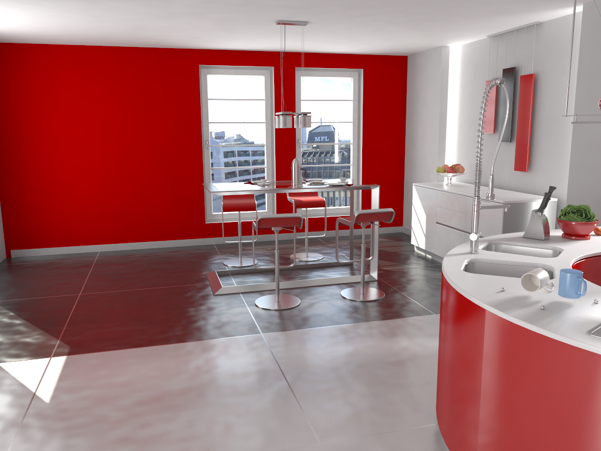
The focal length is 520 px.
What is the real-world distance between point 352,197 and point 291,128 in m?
1.82

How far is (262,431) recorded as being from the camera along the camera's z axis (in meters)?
2.73

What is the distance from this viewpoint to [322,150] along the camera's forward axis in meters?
7.57

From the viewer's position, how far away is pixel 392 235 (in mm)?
7733

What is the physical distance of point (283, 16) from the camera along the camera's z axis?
4.89 metres

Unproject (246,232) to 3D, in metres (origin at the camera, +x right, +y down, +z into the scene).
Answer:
(-0.77, 0.10, 7.35)

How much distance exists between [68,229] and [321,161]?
11.6ft

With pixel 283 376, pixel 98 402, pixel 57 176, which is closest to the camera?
pixel 98 402

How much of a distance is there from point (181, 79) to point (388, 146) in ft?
10.1

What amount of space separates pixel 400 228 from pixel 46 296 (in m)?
5.00

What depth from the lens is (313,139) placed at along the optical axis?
296 inches

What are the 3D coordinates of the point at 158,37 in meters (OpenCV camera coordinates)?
(-1.61, -2.13, 5.90)

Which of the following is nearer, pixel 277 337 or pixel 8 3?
pixel 277 337

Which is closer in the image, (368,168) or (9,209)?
(9,209)

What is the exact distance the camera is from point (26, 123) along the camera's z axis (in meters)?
6.38

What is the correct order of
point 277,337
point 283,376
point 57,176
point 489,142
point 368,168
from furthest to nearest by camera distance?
point 368,168 → point 57,176 → point 489,142 → point 277,337 → point 283,376

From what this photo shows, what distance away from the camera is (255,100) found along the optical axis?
7186 millimetres

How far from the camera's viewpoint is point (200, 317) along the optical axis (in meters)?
4.39

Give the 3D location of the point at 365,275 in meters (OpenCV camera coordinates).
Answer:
(0.68, 0.53, 5.47)

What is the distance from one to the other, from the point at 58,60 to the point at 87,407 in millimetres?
4872

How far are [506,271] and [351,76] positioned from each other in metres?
5.36

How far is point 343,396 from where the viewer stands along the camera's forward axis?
308 cm

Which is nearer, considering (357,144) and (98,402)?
(98,402)
